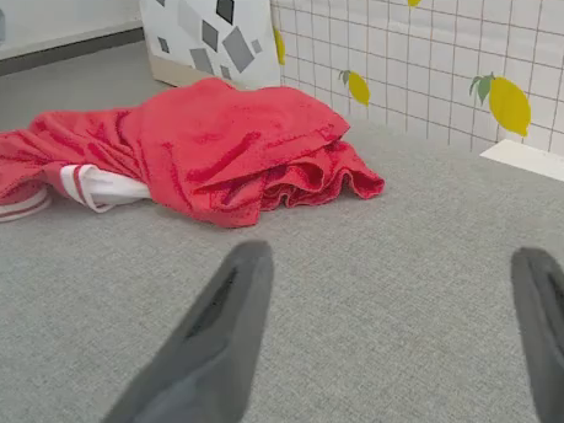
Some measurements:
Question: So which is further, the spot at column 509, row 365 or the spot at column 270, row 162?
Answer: The more distant is the spot at column 270, row 162.

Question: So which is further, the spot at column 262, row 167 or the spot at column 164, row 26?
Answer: The more distant is the spot at column 164, row 26.

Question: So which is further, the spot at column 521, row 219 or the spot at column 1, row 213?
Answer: The more distant is the spot at column 1, row 213.

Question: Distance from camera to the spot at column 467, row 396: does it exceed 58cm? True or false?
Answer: false

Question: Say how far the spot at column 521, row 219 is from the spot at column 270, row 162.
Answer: It comes to 16.6cm.

